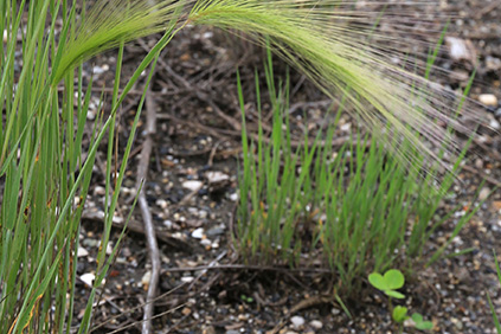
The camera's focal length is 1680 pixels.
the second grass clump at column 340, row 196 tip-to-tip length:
13.7 centimetres
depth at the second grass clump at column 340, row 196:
99.6 centimetres
